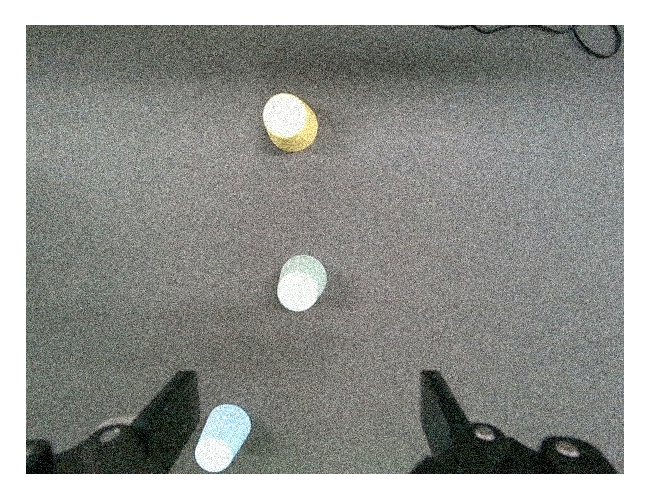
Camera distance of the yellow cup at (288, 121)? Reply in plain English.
48.9 cm.

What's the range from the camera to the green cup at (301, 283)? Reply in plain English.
Maybe 51.7 cm.

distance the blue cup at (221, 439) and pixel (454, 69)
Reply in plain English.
Straight line: 65.8 cm.

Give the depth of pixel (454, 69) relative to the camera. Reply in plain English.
55.3 cm or so.

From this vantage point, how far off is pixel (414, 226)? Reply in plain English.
Depth: 59.0 cm.

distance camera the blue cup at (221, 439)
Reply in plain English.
Estimated at 57.8 cm.

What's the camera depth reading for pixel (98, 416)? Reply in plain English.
About 66.5 cm.

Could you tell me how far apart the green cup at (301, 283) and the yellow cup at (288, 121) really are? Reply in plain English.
I get 21.5 cm.

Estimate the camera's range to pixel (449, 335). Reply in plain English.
Approximately 61.5 cm.

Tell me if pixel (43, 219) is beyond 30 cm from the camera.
Yes

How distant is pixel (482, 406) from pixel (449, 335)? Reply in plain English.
I'd say 13.9 cm.

